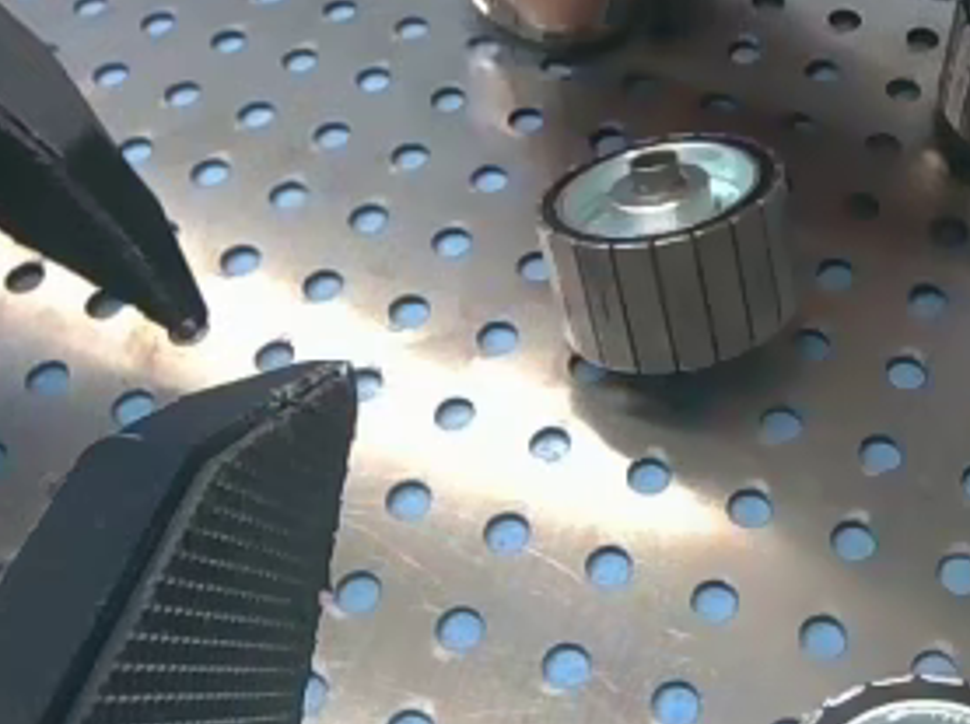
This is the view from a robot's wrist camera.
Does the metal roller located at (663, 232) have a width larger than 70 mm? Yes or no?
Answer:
No.
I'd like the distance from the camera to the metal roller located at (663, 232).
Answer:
Somewhere near 196 mm.
